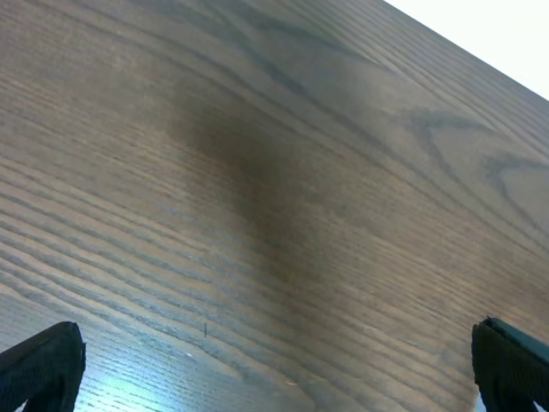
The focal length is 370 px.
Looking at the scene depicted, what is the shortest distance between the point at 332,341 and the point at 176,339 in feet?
0.388

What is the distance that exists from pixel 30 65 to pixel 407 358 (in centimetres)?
36.7

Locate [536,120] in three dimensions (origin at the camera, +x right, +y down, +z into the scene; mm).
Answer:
(271, -88, 367)

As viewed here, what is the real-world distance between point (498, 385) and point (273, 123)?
0.257 metres

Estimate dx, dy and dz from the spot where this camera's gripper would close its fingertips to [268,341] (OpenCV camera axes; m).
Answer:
(-0.008, 0.069, 0.186)

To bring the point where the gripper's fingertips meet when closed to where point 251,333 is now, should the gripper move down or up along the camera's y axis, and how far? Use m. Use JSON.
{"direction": "down", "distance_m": 0.062}

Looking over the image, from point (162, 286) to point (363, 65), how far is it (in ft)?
0.826

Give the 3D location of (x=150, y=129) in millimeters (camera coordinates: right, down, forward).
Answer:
(-93, -57, 284)

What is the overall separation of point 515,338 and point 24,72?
326mm

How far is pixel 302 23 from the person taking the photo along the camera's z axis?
324 mm

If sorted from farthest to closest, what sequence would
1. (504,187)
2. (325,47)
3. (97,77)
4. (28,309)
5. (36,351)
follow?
(504,187) → (325,47) → (97,77) → (28,309) → (36,351)

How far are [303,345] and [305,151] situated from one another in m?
0.154

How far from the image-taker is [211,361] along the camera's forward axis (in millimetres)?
271

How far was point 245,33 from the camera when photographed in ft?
1.022

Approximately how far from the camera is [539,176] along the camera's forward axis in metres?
0.358

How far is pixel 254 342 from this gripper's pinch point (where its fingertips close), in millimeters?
197

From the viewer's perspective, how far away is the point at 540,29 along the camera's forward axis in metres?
0.318

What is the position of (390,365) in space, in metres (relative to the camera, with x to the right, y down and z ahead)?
(0.095, 0.131, 0.298)

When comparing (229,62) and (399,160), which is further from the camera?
(399,160)

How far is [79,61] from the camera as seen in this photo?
11.05 inches

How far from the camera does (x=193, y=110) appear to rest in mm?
293

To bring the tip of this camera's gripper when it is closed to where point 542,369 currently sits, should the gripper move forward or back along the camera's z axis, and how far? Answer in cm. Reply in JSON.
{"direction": "back", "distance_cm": 3.1}

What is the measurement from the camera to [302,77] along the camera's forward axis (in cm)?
31.7

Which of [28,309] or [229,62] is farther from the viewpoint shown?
[229,62]

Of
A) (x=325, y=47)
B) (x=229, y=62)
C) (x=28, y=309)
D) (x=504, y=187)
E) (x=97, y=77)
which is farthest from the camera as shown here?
(x=504, y=187)

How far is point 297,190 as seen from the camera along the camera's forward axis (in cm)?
30.2

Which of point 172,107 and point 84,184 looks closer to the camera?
point 84,184
